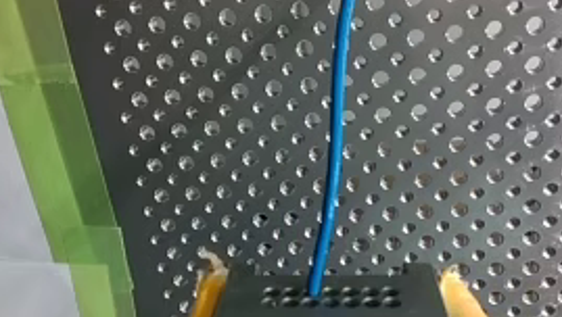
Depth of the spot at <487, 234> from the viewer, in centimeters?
Approx. 36.1 centimeters.
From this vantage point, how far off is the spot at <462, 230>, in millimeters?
Approx. 364 millimeters.
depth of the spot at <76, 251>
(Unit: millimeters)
Approx. 417 millimeters.
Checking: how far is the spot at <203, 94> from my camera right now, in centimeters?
Approx. 36.9 centimeters.
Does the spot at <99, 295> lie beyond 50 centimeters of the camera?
No.
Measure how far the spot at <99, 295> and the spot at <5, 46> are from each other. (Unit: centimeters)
Approx. 16.6 centimeters.
